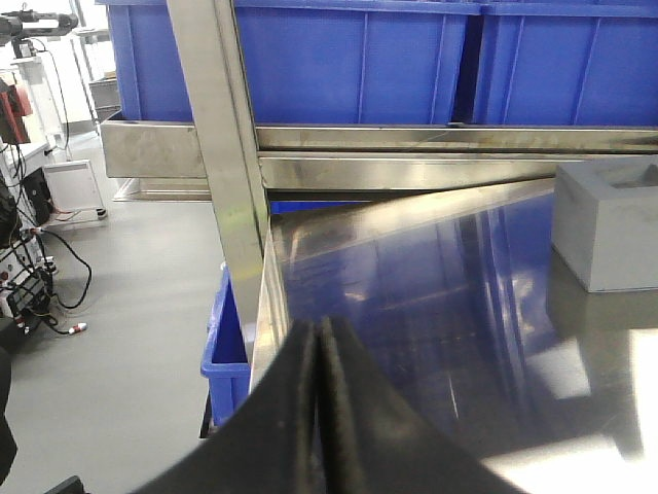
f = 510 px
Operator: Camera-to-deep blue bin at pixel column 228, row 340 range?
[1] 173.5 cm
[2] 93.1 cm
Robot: 2
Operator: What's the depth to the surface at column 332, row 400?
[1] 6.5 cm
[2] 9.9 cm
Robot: 2
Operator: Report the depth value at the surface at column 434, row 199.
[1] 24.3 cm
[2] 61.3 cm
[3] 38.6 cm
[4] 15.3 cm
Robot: 2
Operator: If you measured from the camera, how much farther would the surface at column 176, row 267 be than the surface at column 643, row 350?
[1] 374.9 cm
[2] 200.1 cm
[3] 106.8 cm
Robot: 2
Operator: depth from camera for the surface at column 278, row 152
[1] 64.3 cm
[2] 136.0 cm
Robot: 1
